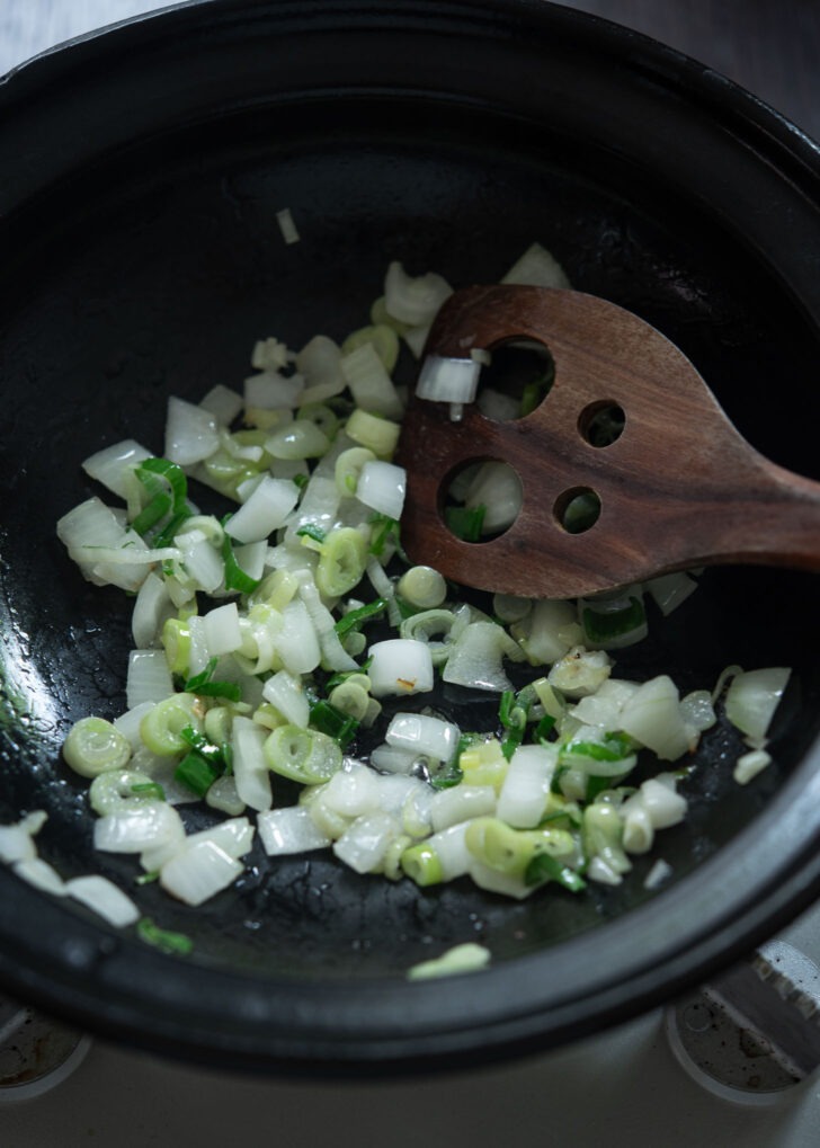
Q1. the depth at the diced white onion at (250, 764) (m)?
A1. 0.397 m

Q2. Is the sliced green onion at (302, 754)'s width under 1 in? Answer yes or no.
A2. Yes

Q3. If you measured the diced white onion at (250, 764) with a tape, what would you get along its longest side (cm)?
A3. 2.2 cm

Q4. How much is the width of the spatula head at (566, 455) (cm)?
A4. 7.1 cm

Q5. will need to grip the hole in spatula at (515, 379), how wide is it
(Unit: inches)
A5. 0.7 in

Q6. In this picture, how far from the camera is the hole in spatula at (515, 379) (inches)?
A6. 17.4 in

